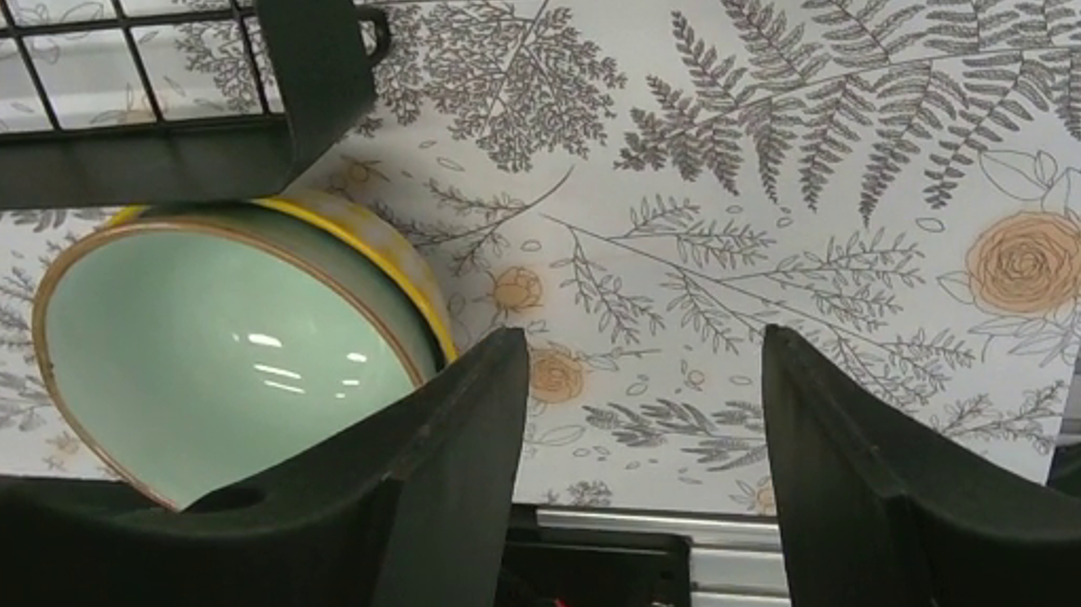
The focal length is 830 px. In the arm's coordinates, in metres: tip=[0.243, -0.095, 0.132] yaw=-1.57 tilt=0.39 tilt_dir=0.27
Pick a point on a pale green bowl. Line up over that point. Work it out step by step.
Pale green bowl: pixel (214, 339)
Spot straight below the gripper: (692, 111)
Offset right in the picture ≈ -0.152 m
Offset up in the picture ≈ -0.070 m
Picture right, in the arm's axes = (cos(yaw), sin(yaw)) = (cos(-1.57), sin(-1.57)) = (0.001, -1.000)
Picture up, in the arm's axes = (-sin(yaw), cos(yaw)) = (1.000, 0.001)
Move = offset right · picture right + offset up · picture up = -0.152 · (0.001, -1.000) + (-0.070) · (1.000, 0.001) = (-0.070, 0.152) m
New position = tip + move = (0.243, -0.095) + (-0.070, 0.152) = (0.173, 0.057) m
Length of the move = √((-0.070)² + 0.152²) = 0.167 m
Already lined up (within 0.02 m)? 0.167 ≥ 0.02, so no
